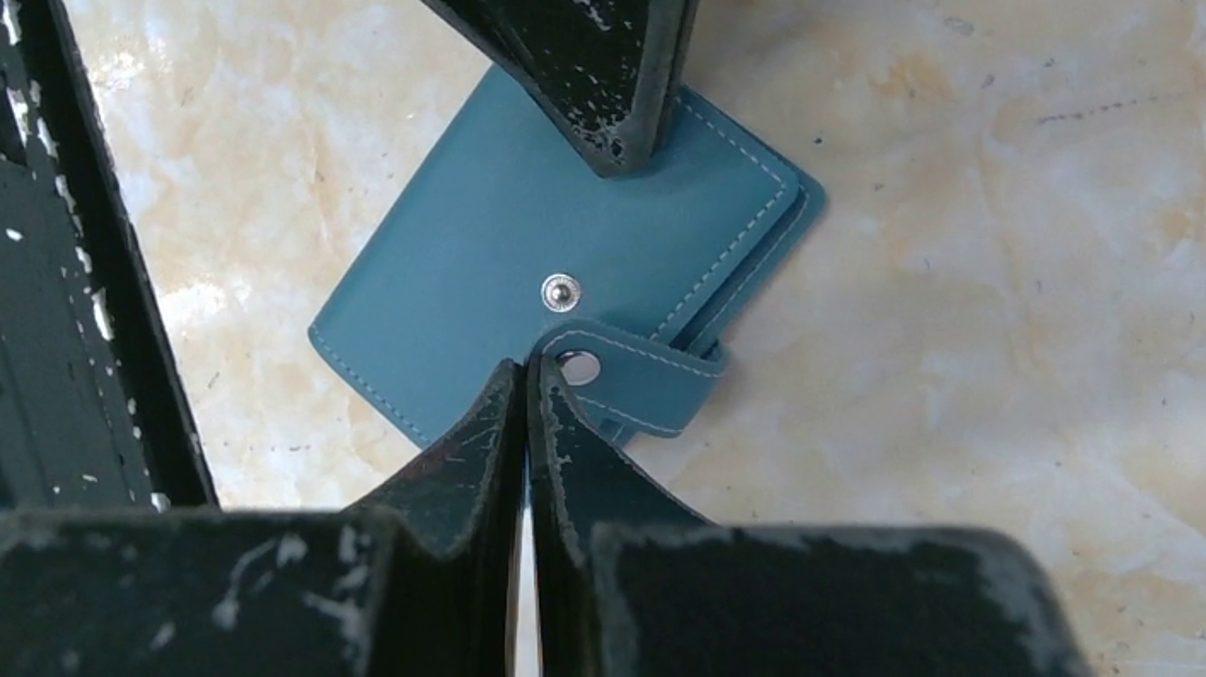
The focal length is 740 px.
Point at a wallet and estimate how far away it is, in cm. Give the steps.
Position in the image: (529, 258)
Opposite edges: (417, 172), (718, 379)
Span in the image = sqrt((718 - 417)^2 + (379 - 172)^2) = 365 px
Real span ≈ 8.2 cm
Depth = focal length * real span / span in the image = 740 * 8.2 / 365 = 16.6 cm
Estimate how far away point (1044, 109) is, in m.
0.153
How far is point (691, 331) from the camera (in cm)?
16.3
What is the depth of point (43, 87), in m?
0.218
